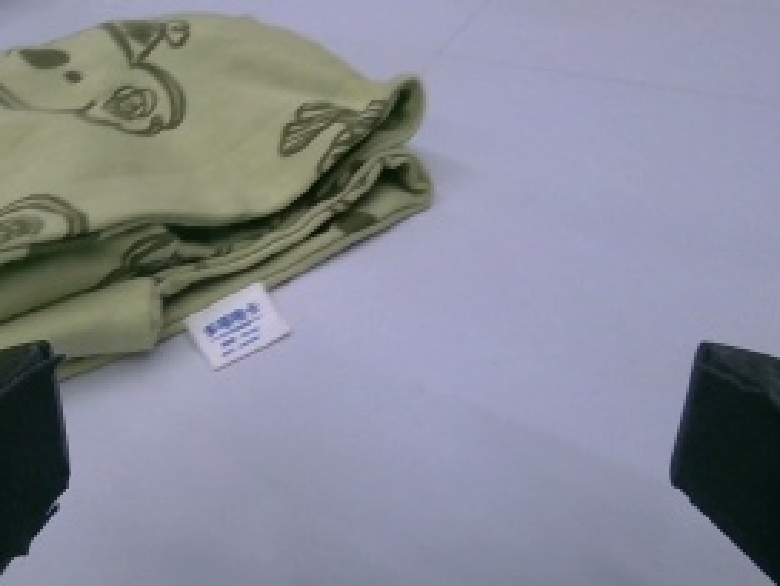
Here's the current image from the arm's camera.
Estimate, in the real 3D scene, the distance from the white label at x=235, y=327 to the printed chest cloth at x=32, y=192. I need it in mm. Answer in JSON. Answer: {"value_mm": 65}
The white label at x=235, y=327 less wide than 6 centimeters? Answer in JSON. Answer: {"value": true}
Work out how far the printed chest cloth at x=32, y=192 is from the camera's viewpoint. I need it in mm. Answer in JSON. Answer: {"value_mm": 159}
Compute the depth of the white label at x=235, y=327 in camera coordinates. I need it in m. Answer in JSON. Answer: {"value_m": 0.184}
